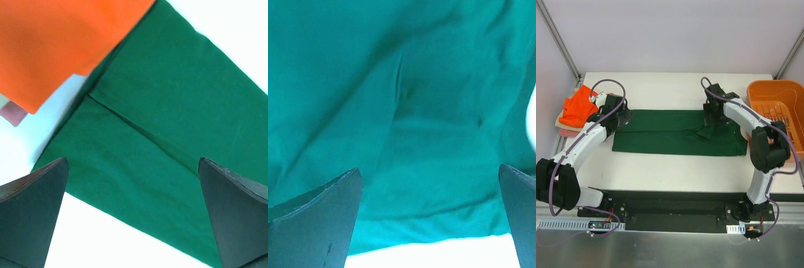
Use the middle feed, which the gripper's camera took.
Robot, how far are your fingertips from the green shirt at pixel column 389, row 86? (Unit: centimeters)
Approximately 8.1 cm.
